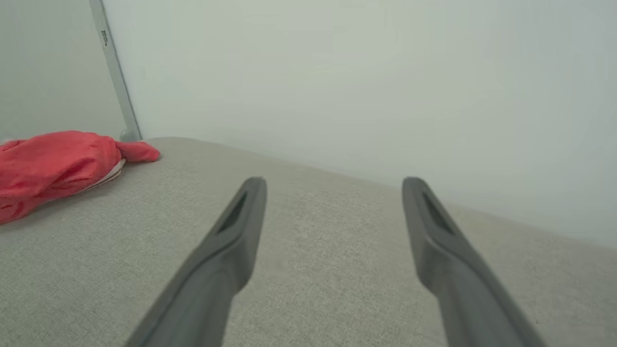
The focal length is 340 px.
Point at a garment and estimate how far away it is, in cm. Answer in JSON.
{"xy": [20, 173], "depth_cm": 38.5}
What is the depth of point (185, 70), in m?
0.802
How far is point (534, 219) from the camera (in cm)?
53.7
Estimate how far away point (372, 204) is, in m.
0.432
